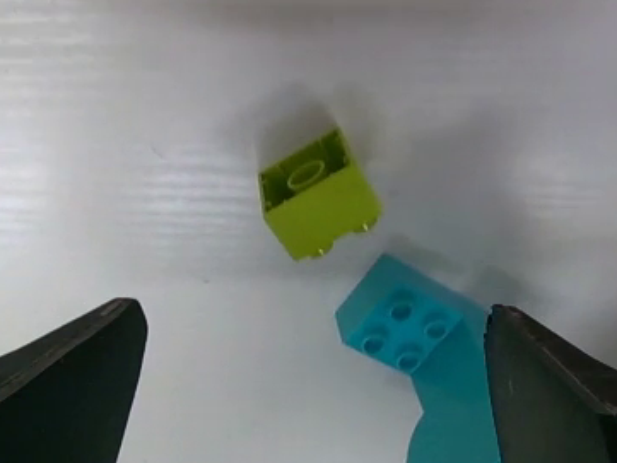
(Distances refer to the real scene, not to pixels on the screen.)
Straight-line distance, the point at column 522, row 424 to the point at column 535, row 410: 9 millimetres.
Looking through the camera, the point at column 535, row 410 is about 107 millimetres away.
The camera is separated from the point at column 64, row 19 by 194 millimetres.
